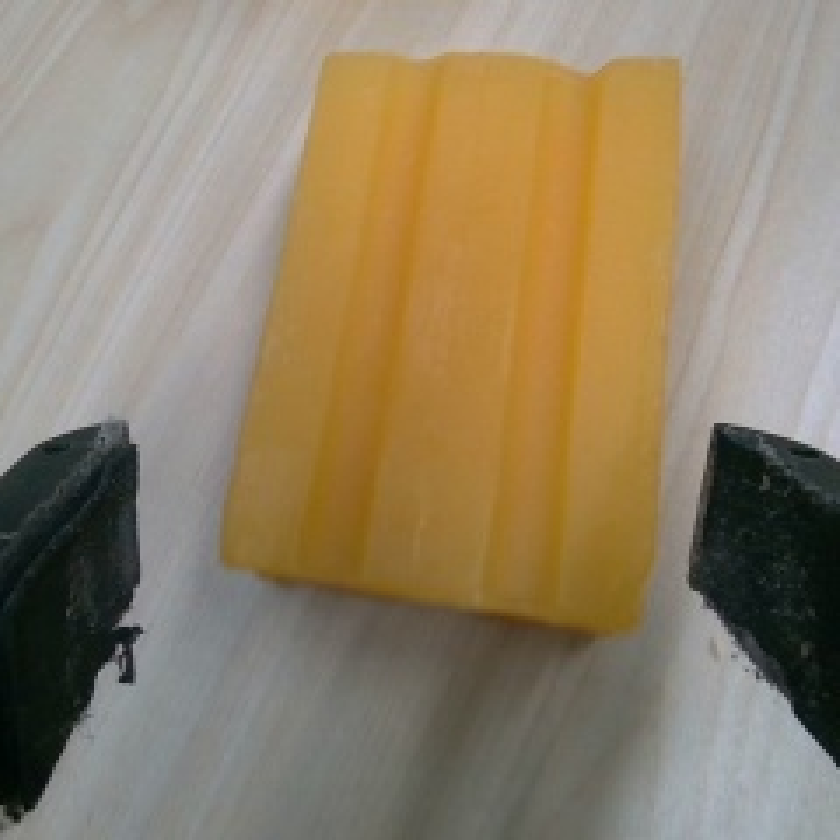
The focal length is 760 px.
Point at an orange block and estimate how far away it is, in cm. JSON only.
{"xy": [446, 481], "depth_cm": 12.6}
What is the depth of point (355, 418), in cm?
13.1
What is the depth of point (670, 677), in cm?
13.9
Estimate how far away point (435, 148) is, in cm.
14.2
